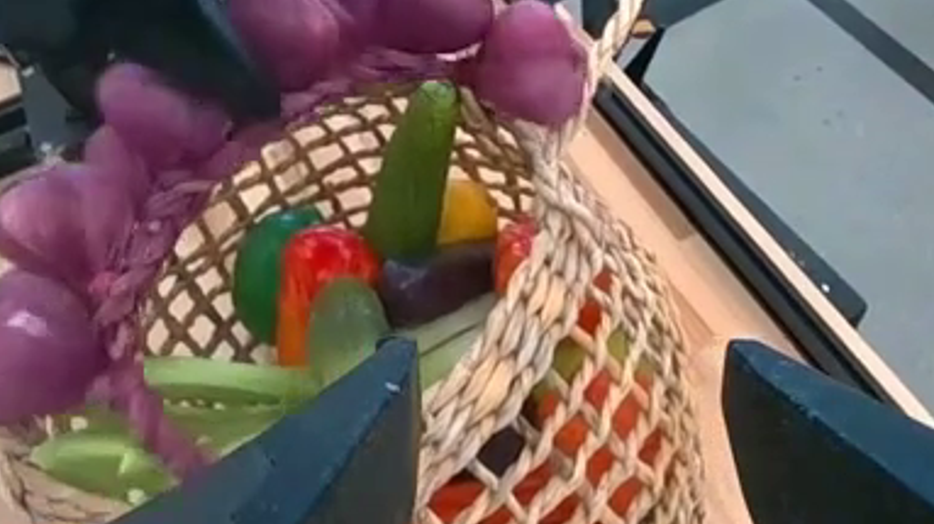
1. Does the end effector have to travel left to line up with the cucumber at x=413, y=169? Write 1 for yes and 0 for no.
1
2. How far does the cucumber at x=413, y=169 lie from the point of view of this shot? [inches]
16.8 inches
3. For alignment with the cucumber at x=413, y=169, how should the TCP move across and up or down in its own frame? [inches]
left by 2.4 inches, down by 2.5 inches
